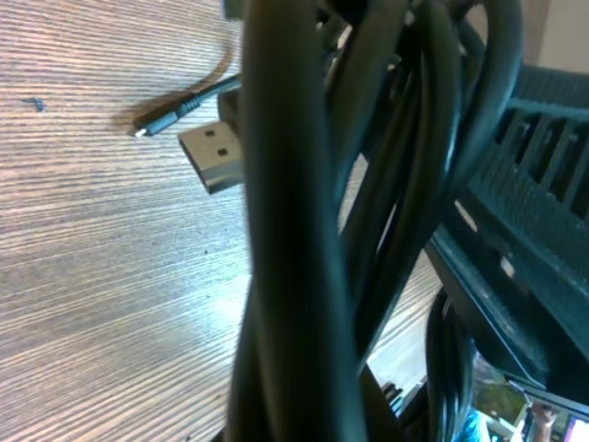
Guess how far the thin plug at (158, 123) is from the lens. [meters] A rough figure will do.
Estimated at 0.23 m.
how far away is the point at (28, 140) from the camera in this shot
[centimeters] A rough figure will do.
That's 19 cm.
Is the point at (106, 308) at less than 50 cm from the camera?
Yes.
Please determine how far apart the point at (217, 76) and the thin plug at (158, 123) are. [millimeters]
Around 50 mm.
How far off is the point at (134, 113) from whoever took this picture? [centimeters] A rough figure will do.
Close to 22 cm.
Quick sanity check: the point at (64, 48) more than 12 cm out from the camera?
Yes.
